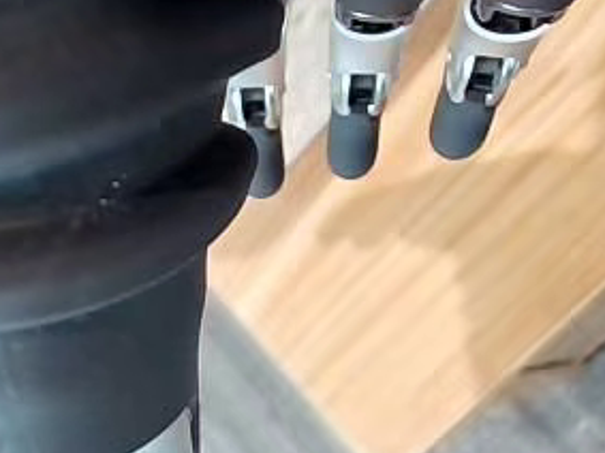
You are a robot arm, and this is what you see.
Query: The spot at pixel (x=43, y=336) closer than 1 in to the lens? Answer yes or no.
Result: No
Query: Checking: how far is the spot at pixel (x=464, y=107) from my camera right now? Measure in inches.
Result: 6.4 in.
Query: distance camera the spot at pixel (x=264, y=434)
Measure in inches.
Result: Approximately 29.1 in.
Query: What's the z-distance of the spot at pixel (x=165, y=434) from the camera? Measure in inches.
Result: That's 2.8 in.
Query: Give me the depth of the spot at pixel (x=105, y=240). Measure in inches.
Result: I'd say 2.2 in.
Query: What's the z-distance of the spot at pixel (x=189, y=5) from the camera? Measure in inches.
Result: Looks like 2.1 in.
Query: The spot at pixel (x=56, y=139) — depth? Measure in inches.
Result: Around 2.0 in.
